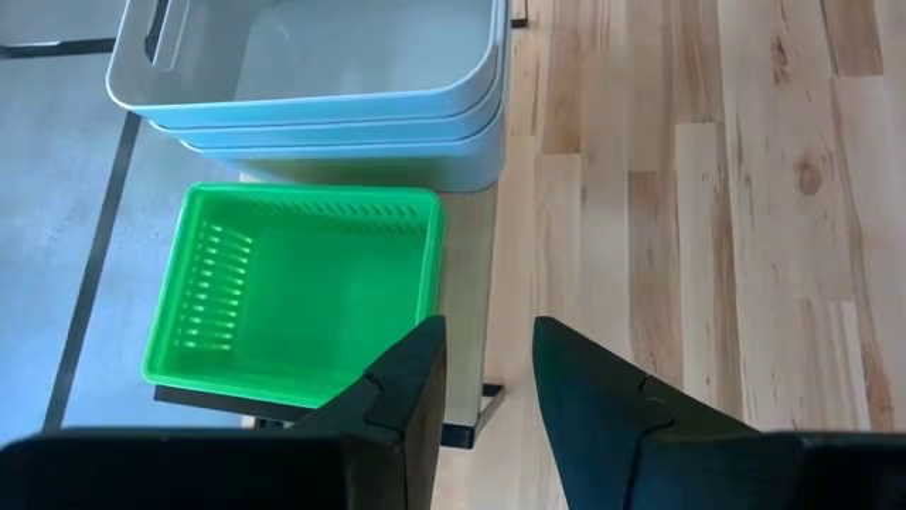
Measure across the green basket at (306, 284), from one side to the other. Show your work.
True size ≈ 11.7 cm
Opposite edges: (280, 403), (307, 185)
Size in the image = √((307 − 280)² + (403 − 185)²) = 220 px
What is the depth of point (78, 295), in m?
1.541
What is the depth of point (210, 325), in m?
0.282
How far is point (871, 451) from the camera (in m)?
0.035
